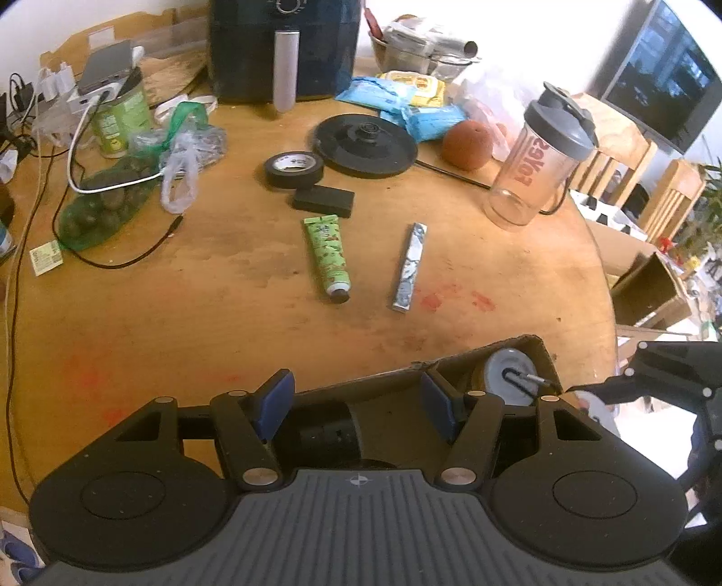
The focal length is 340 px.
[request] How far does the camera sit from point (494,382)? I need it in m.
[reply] 0.232
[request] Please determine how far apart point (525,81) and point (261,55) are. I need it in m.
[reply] 0.445
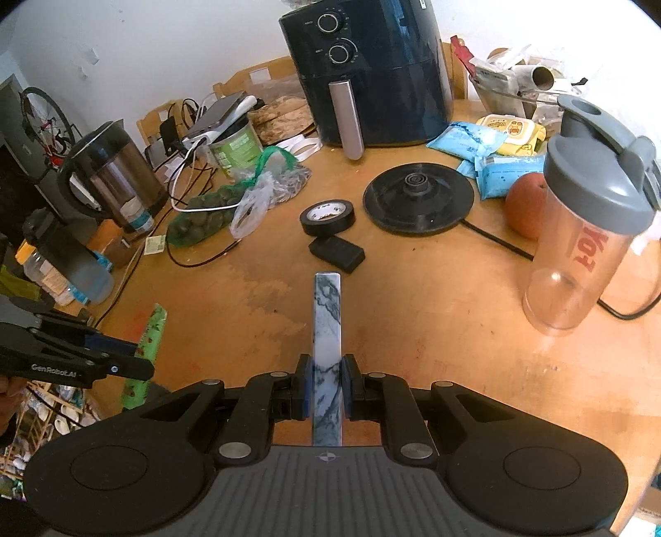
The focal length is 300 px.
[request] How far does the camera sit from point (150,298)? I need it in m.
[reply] 0.455
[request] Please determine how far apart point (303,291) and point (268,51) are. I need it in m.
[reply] 1.056
